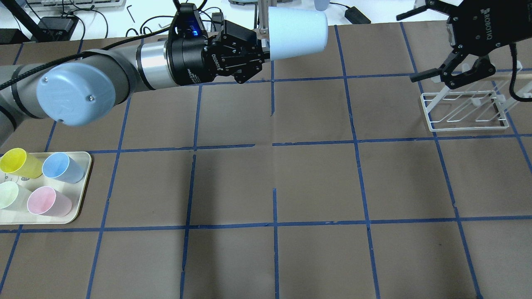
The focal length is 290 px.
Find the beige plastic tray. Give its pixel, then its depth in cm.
(34, 185), 86.6 cm
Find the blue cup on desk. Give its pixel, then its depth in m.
(319, 5), 1.187 m
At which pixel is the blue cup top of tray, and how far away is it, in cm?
(57, 165), 84.6 cm
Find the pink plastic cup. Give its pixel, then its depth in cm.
(42, 200), 80.5 cm
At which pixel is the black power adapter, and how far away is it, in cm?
(354, 16), 115.5 cm
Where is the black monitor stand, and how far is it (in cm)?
(7, 36), 118.1 cm
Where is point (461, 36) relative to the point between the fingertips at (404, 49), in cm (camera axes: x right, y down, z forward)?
6.1, -0.5, -3.7
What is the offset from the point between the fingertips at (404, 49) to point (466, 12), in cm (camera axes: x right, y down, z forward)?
5.6, -3.0, -5.4
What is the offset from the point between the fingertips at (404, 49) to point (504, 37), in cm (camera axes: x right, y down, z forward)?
10.1, 0.5, -6.0
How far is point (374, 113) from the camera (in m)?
0.908
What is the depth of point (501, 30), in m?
0.374
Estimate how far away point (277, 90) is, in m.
0.961
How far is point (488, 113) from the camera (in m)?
0.876
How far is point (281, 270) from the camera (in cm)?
73.6
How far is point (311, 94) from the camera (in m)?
0.950
